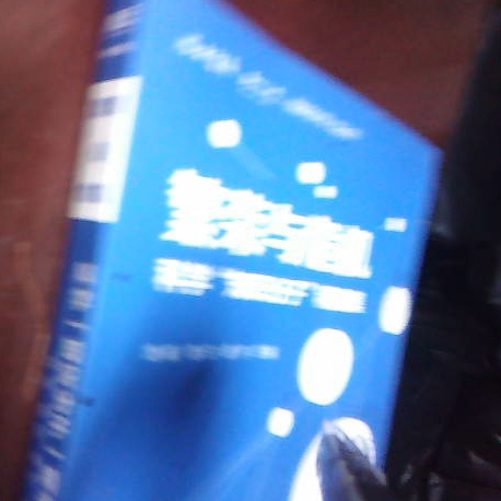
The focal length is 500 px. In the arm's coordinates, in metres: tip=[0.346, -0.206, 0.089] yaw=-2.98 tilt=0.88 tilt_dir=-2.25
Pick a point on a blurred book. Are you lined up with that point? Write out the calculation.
Blurred book: pixel (265, 283)
Going straight down, the gripper lands at: (66, 407)
Gap right in the image ≈ 0.065 m
Gap up in the image ≈ 0.028 m
Image right, in the arm's axes = (cos(yaw), sin(yaw)) = (cos(-2.98), sin(-2.98)) = (-0.987, -0.161)
Image up, in the arm's axes = (-sin(yaw), cos(yaw)) = (0.161, -0.987)
Move = gap right * image right + gap up * image up = 0.065 * (-0.987, -0.161) + 0.028 * (0.161, -0.987) = (-0.060, -0.038) m
New position = tip + move = (0.346, -0.206) + (-0.060, -0.038) = (0.286, -0.244) m
Distance to move = sqrt((-0.060)^2 + (-0.038)^2) = 0.071 m
Lined up (within 0.02 m)? 0.071 >= 0.02, so no
